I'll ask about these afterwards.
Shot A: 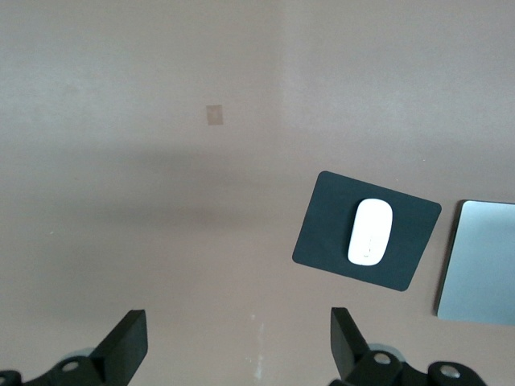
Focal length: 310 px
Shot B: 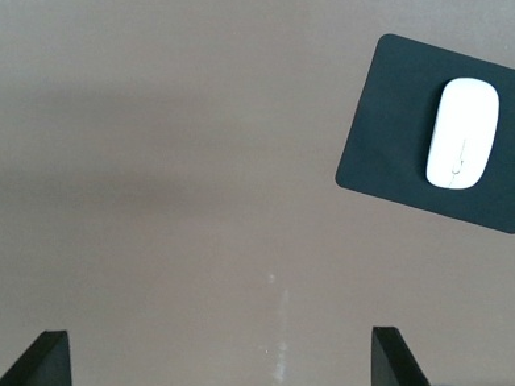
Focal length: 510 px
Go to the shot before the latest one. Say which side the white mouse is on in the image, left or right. right
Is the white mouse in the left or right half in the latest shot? right
